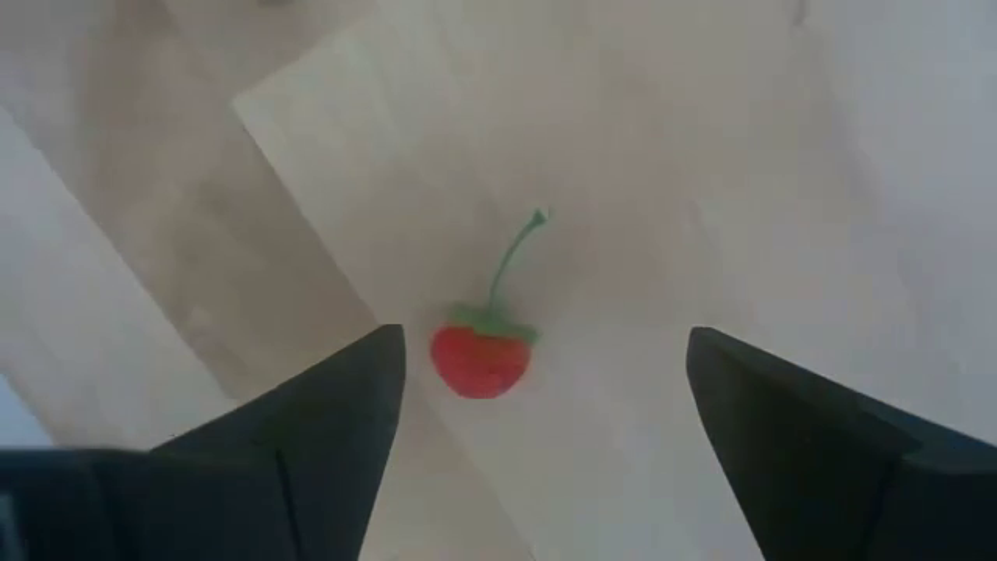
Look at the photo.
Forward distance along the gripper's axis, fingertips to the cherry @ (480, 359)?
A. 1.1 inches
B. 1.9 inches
A
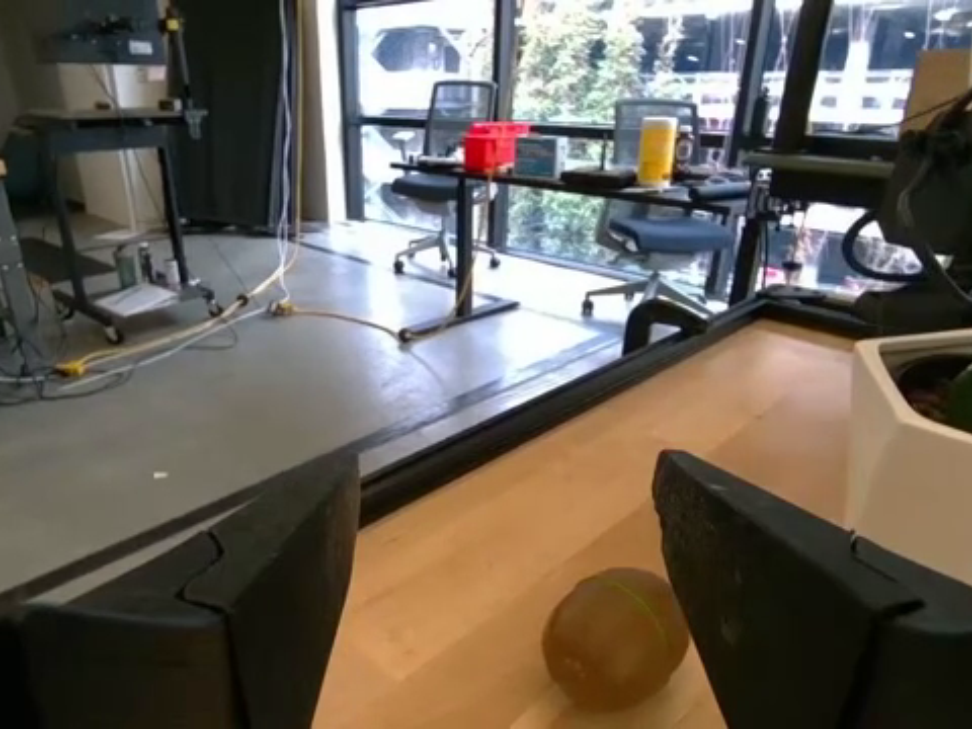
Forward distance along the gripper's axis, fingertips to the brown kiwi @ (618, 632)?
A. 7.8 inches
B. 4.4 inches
B
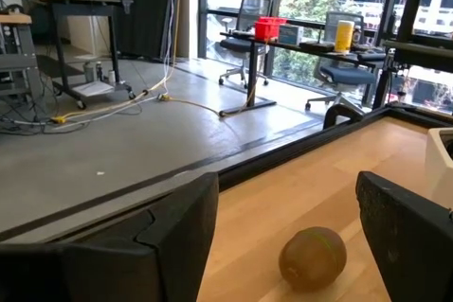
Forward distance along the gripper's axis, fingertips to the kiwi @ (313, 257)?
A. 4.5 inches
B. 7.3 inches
A
